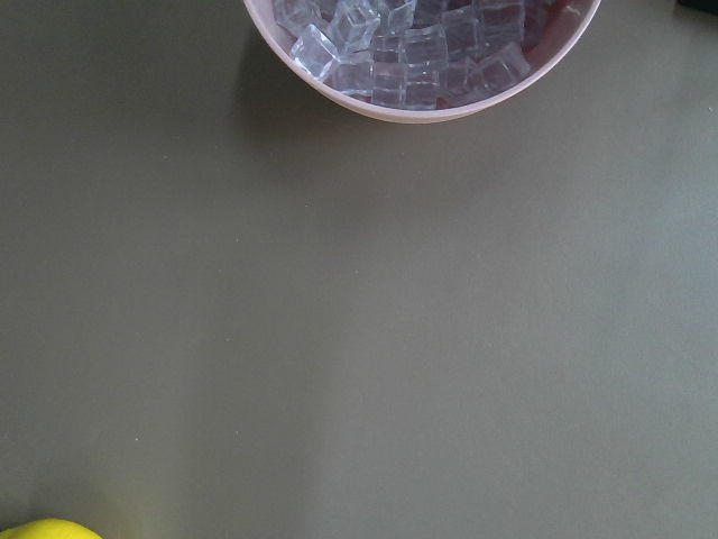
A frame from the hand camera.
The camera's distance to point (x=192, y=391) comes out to 365 mm.
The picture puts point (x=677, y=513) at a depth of 355 mm.
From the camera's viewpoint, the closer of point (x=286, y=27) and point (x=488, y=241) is point (x=286, y=27).
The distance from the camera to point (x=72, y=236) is 369 mm.
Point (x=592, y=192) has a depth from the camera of 360 mm.
